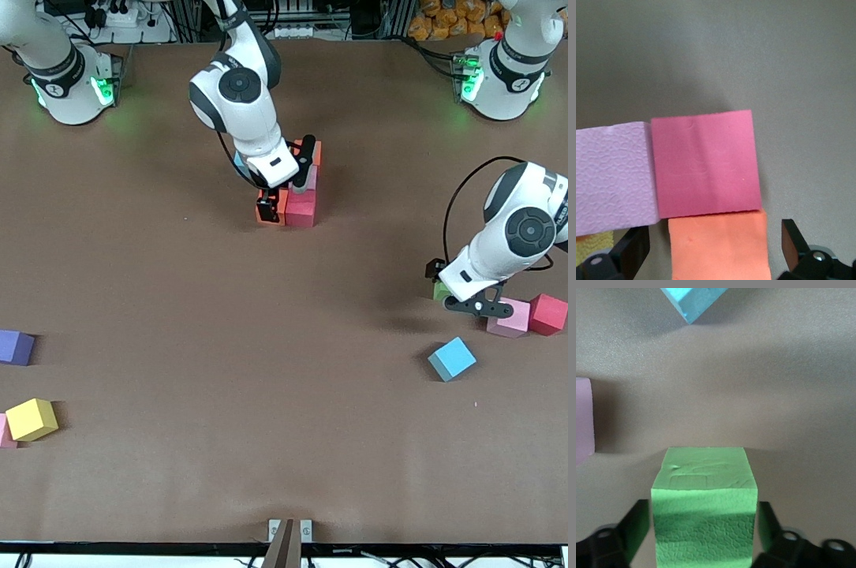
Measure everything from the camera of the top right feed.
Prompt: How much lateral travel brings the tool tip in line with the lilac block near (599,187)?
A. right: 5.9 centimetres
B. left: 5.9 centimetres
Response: B. left: 5.9 centimetres

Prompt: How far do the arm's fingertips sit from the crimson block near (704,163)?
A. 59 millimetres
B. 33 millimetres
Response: A. 59 millimetres

